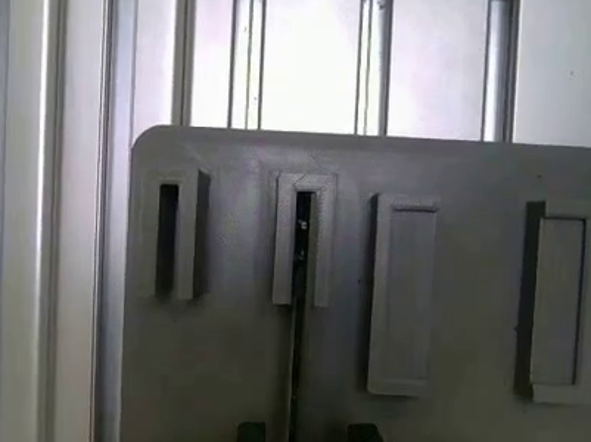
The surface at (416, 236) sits 0.168 meters from the camera.
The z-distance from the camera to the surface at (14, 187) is 0.180 meters.
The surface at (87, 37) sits 0.183 meters from the camera.
